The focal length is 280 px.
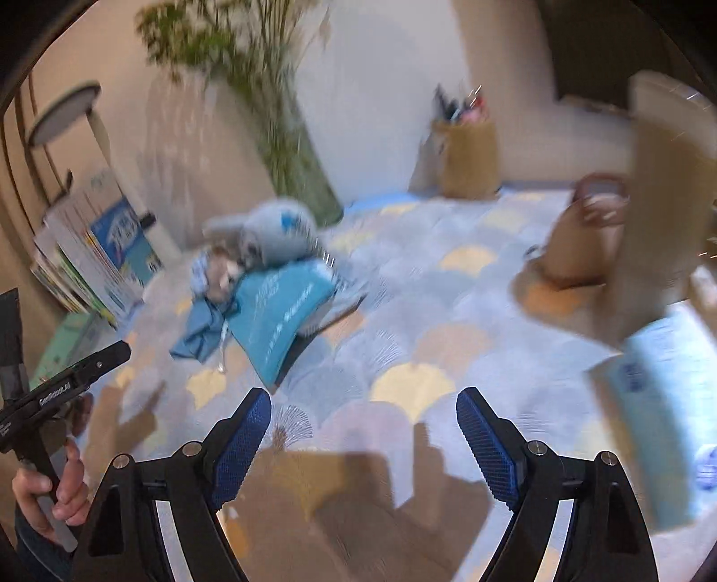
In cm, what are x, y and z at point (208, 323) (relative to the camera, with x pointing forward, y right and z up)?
(23.5, -14.4, -1.2)

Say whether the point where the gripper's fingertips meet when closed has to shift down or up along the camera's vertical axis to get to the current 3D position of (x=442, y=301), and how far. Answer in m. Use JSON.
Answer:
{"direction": "up", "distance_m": 0.044}

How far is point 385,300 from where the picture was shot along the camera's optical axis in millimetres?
248

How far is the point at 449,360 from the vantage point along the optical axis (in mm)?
203

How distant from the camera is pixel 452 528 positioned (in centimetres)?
11.6

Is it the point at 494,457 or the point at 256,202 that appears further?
the point at 256,202

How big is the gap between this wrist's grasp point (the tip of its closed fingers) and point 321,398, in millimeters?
85

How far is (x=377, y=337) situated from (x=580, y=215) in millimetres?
210

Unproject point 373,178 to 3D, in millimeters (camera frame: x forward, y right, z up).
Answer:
(400, 23, 208)

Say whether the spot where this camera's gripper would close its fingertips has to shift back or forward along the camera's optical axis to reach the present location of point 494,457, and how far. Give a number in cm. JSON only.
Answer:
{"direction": "back", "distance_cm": 5.5}

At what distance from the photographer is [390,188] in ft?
1.248

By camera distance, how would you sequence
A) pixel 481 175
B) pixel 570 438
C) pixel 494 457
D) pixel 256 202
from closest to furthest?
pixel 494 457
pixel 570 438
pixel 481 175
pixel 256 202

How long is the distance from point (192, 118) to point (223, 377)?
42.7cm

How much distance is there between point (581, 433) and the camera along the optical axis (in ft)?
0.406

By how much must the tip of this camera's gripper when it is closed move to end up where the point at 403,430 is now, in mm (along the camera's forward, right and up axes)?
(45, 29, -46)

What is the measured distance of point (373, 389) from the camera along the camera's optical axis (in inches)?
7.86

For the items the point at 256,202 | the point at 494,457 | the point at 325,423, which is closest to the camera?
the point at 494,457

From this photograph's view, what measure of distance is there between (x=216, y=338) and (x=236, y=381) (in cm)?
5.4

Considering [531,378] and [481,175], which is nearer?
[531,378]

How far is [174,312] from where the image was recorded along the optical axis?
0.937 ft

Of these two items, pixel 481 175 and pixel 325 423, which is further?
pixel 481 175

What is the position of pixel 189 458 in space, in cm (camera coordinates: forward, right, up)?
(6.2, -5.1, -4.4)

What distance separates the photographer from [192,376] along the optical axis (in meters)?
0.229

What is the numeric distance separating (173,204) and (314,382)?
492 mm

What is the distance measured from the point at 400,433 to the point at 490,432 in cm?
10.4

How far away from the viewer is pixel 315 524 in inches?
5.33

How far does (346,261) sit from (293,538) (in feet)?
0.835
